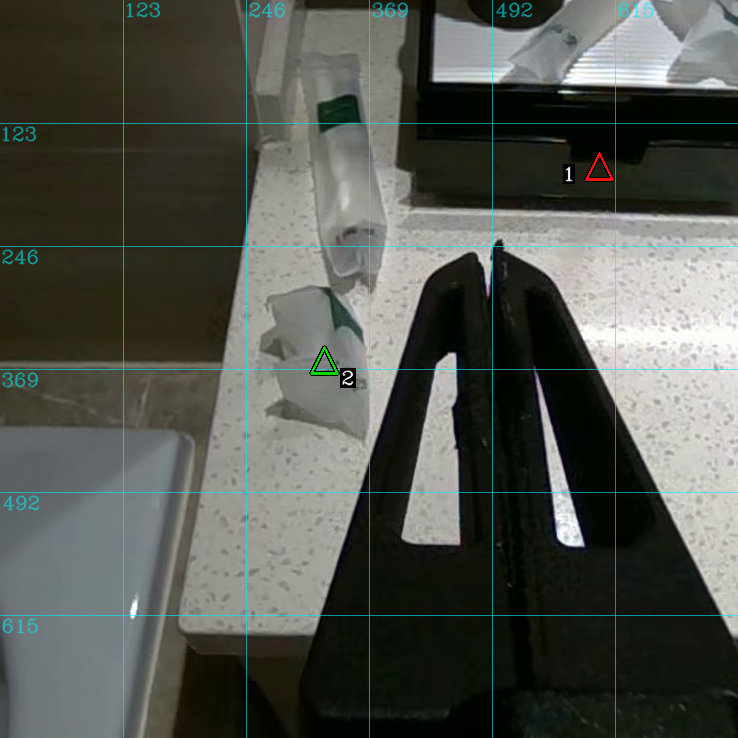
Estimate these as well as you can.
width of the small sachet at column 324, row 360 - 2 inches.
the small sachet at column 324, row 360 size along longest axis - 3 inches.
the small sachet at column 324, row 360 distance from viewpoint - 16 inches.
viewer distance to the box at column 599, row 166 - 19 inches.
